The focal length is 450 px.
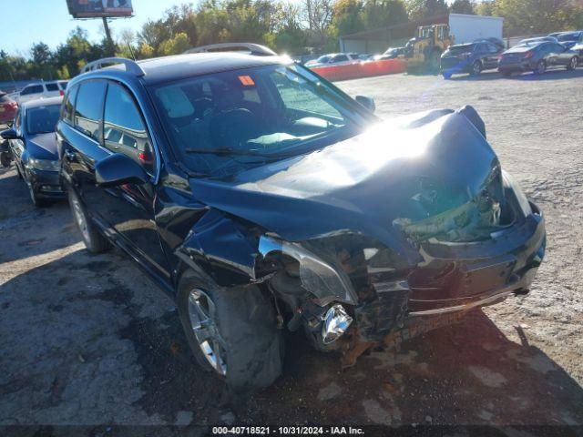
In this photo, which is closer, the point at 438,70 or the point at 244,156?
the point at 244,156

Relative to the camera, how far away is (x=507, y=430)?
2.16 metres

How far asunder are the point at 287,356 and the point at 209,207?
1099mm

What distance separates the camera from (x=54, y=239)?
5.57 m

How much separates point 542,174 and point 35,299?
573cm

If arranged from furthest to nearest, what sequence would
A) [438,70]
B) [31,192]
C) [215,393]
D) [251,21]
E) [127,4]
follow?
1. [251,21]
2. [127,4]
3. [438,70]
4. [31,192]
5. [215,393]

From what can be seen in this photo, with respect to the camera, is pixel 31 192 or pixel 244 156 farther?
pixel 31 192

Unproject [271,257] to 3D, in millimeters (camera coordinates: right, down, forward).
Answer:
(-99, 186, 2162)

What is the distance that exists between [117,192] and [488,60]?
68.0 ft

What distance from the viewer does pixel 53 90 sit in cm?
2097

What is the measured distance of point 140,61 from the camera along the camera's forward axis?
3.73 meters

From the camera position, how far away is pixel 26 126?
7543 mm

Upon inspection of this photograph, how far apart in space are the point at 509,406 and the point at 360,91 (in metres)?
18.0

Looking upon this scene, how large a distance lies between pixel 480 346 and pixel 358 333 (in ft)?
3.74

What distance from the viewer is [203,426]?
2.41m

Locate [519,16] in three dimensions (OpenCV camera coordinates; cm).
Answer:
(2510, -2219, 4938)

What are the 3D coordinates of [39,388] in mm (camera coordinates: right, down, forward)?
(-1611, 1086, 2871)

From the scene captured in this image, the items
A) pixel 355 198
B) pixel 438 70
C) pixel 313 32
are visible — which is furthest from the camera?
pixel 313 32

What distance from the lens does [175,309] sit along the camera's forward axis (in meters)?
3.59

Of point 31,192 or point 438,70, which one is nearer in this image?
point 31,192

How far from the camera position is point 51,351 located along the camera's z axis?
3.25 meters

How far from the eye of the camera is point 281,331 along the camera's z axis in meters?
2.51

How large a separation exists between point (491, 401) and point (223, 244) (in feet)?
5.29
